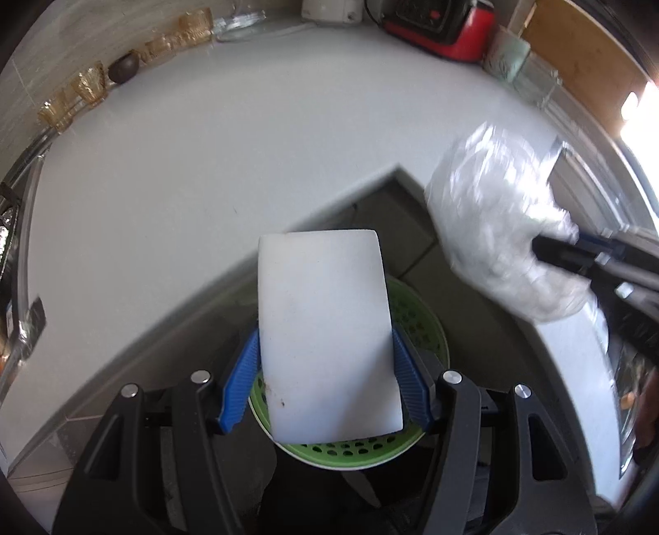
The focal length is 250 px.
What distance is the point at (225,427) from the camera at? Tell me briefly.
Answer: It's 6.1cm away.
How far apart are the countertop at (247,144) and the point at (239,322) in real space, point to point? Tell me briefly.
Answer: That's roughly 20.0cm.
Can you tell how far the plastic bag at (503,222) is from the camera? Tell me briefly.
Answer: It's 9.4cm away.
